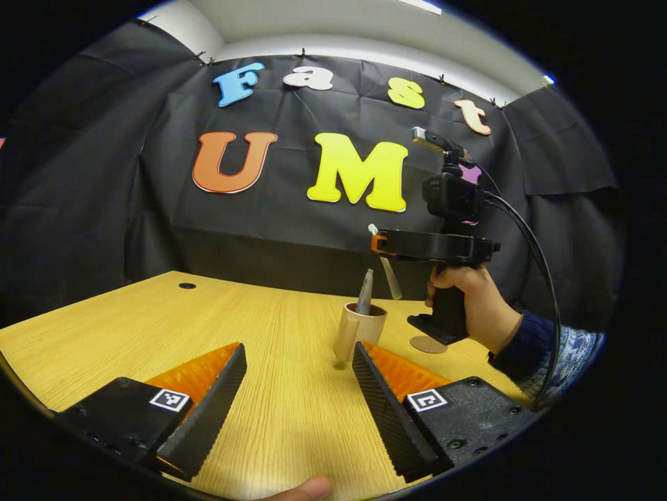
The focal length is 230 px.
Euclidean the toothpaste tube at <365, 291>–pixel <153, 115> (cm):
107
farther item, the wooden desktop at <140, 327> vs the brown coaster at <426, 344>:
brown coaster
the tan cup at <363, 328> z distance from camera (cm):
31
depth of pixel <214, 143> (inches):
26
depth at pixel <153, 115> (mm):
517
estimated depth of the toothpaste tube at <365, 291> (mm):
339
